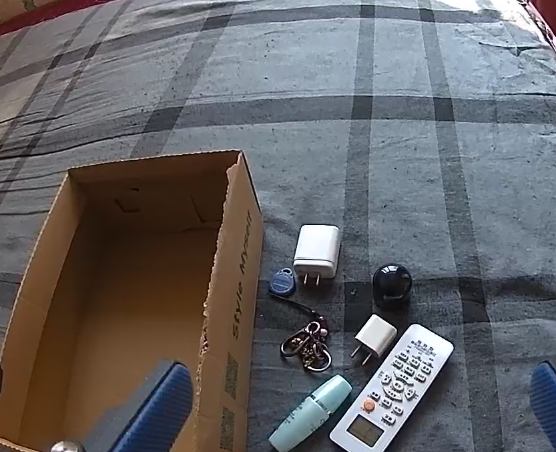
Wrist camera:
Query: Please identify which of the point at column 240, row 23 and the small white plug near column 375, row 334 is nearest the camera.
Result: The small white plug near column 375, row 334
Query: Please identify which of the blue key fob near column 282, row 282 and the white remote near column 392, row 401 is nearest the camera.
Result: The white remote
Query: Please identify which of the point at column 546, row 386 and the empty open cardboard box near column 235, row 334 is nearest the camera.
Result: The point at column 546, row 386
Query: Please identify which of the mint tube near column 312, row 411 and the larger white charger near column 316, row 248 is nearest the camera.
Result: The mint tube
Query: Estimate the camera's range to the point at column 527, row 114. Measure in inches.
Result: 19.5in
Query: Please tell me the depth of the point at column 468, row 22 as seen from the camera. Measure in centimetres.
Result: 65.6cm
